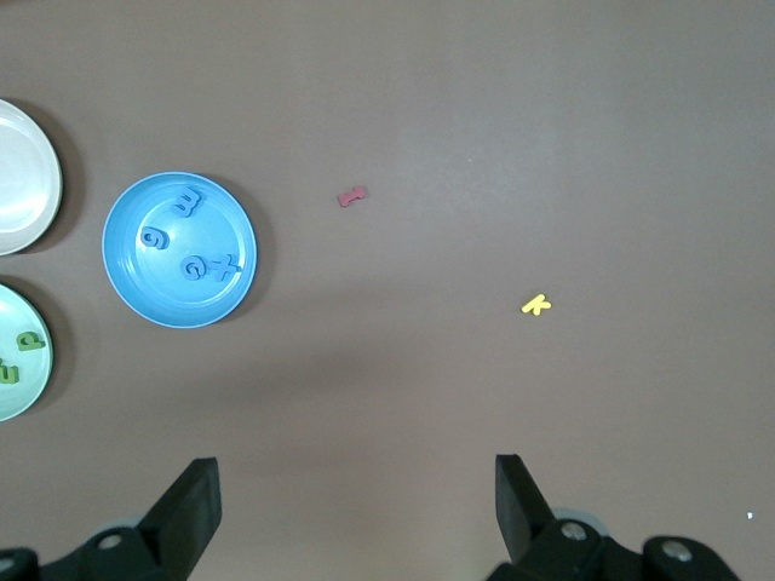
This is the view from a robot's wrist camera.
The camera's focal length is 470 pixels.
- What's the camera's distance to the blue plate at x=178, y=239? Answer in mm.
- 605 mm
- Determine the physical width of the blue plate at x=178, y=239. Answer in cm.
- 19.4 cm
